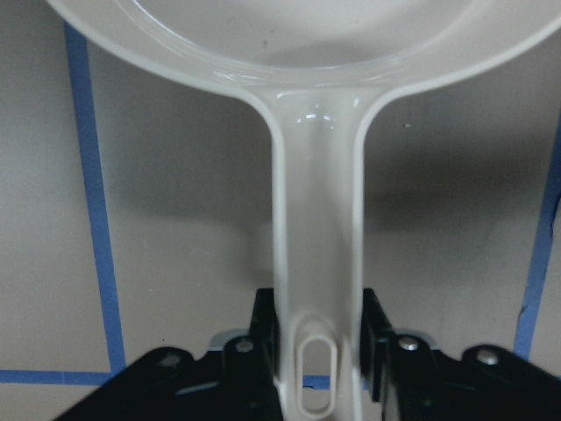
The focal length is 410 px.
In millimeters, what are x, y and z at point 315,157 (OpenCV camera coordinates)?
(10, -19, 149)

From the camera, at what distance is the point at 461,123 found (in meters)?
0.200

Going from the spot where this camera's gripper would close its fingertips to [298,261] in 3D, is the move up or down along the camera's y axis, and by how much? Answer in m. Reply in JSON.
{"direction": "up", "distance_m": 0.020}

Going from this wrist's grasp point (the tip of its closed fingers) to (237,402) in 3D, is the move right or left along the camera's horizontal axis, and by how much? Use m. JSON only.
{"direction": "left", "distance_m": 0.021}

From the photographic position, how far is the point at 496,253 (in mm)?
219

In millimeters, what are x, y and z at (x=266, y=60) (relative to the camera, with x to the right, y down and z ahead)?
(-10, -68, 187)

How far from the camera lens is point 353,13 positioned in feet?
0.597

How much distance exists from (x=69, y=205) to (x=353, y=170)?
153 millimetres

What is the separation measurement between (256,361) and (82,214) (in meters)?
0.154

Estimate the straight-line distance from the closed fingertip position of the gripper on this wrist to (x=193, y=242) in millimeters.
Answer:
88

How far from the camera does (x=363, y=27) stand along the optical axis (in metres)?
0.184

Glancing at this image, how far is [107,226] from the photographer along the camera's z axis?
8.52 inches

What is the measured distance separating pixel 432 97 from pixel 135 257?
0.173m

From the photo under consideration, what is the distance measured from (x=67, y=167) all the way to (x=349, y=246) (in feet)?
0.496

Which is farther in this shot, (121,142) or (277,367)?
(121,142)

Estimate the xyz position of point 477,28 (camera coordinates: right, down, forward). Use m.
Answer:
(0.081, -0.077, 0.174)

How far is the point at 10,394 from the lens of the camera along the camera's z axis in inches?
9.71

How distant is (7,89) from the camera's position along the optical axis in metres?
0.197

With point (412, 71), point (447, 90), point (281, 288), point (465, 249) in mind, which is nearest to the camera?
point (281, 288)

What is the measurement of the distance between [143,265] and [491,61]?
0.616 feet

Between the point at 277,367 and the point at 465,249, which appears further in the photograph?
the point at 465,249

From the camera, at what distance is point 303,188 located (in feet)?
0.487

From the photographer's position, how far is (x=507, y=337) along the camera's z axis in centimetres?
23.4

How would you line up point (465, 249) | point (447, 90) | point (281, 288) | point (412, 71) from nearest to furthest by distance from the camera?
point (281, 288)
point (412, 71)
point (447, 90)
point (465, 249)

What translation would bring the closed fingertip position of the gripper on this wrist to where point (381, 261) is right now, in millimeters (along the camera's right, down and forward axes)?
(39, -11, 62)

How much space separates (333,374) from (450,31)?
0.504 ft
